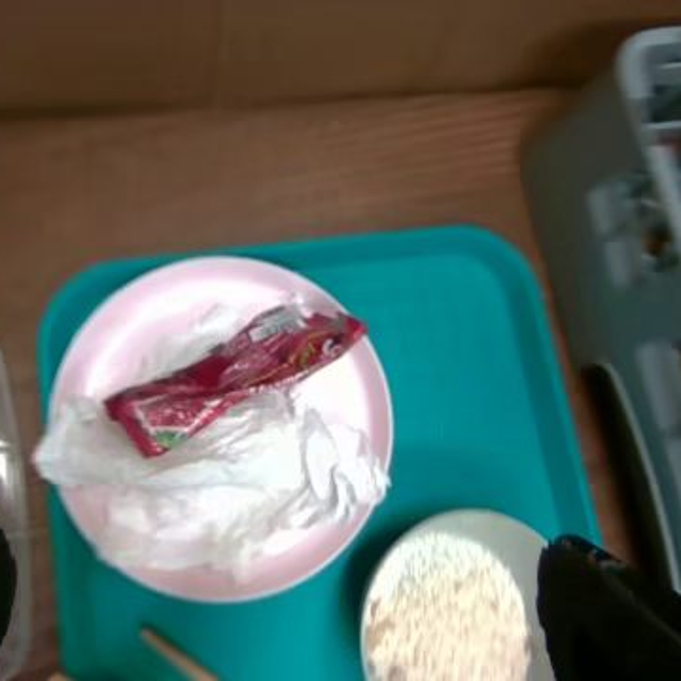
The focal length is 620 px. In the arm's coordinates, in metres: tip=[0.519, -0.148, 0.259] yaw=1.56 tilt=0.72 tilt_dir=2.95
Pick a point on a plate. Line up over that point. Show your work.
Plate: at (154, 309)
Spot straight below the gripper: (205, 515)
Offset right in the picture ~ -0.034 m
Offset up in the picture ~ 0.116 m
Picture right, in the arm's axes = (cos(yaw), sin(yaw)) = (cos(1.56), sin(1.56)) = (0.011, 1.000)
Picture up, in the arm's axes = (-sin(yaw), cos(yaw)) = (-1.000, 0.011)
Move = offset right * picture right + offset up * picture up = -0.034 * (0.011, 1.000) + 0.116 * (-1.000, 0.011) = (-0.116, -0.033) m
Target = tip + move = (0.519, -0.148) + (-0.116, -0.033) = (0.403, -0.181) m
Length of the move = sqrt((-0.116)**2 + (-0.033)**2) = 0.121 m
Already lined up (within 0.02 m)? 0.121 >= 0.02, so no
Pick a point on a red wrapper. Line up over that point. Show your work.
Red wrapper: at (288, 343)
Spot straight below the gripper: (205, 515)
Offset right in the picture ~ 0.040 m
Offset up in the picture ~ 0.091 m
Picture right, in the arm's axes = (cos(yaw), sin(yaw)) = (cos(1.56), sin(1.56)) = (0.011, 1.000)
Picture up, in the arm's axes = (-sin(yaw), cos(yaw)) = (-1.000, 0.011)
Move = offset right * picture right + offset up * picture up = 0.040 * (0.011, 1.000) + 0.091 * (-1.000, 0.011) = (-0.091, 0.041) m
Target = tip + move = (0.519, -0.148) + (-0.091, 0.041) = (0.428, -0.107) m
Length of the move = sqrt((-0.091)**2 + 0.041**2) = 0.100 m
Already lined up (within 0.02 m)? 0.100 >= 0.02, so no
